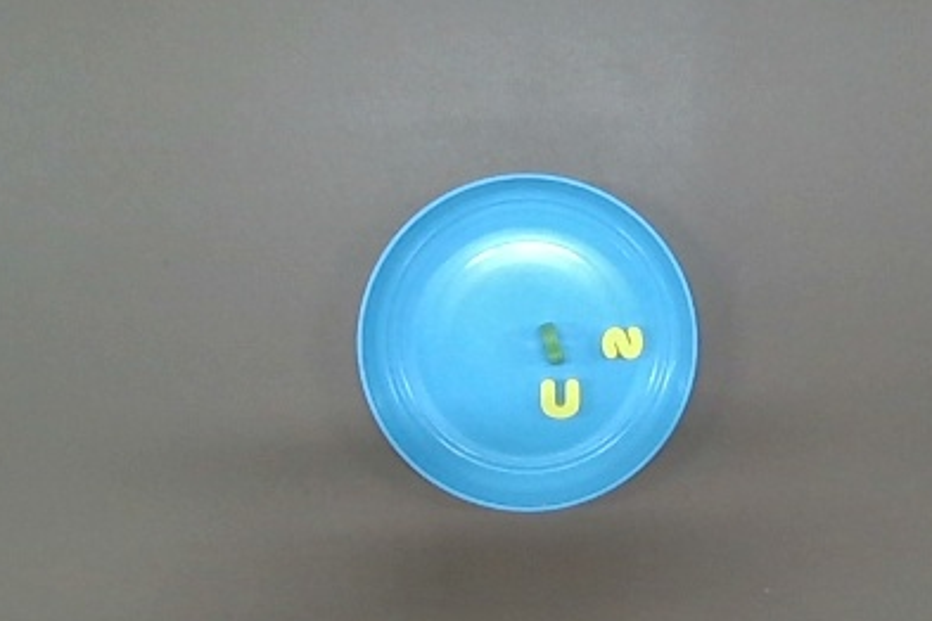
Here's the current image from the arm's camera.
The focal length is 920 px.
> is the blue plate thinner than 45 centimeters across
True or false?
true
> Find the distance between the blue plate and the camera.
55.1 centimeters
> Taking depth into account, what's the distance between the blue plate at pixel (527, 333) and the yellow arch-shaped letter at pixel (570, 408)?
5.2 centimeters
